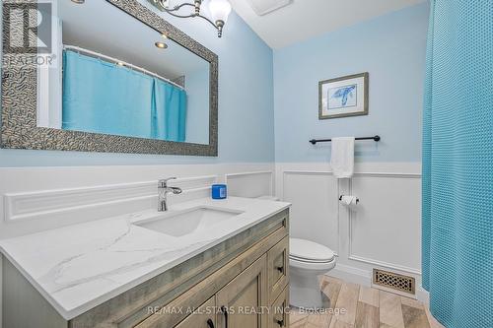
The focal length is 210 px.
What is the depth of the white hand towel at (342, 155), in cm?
181.7
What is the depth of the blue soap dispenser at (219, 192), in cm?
135.1
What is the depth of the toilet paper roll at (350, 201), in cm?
179.5
